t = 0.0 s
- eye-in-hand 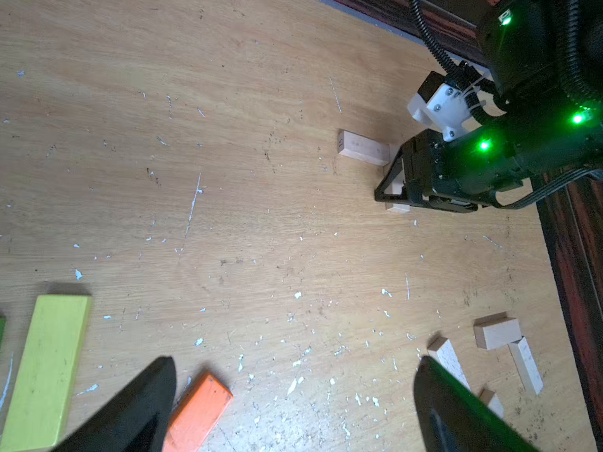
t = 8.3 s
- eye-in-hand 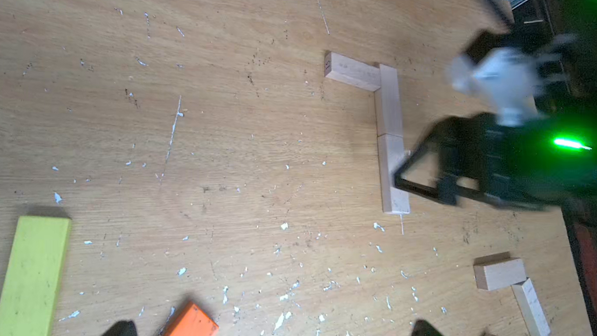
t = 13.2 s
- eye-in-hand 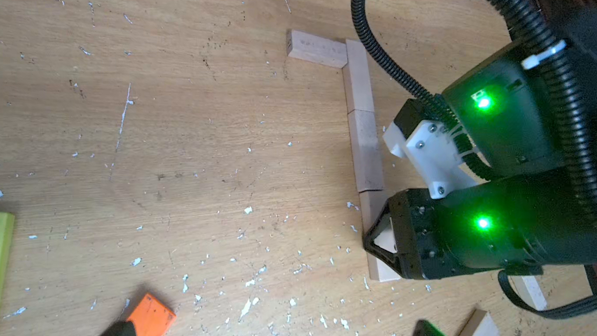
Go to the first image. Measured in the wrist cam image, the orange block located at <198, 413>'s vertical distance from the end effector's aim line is thirteen centimetres down.
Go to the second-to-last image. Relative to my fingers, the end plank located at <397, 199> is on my right.
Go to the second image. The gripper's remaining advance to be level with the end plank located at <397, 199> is twenty-three centimetres.
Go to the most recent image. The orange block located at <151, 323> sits sixteen centimetres from the gripper's fingertips.
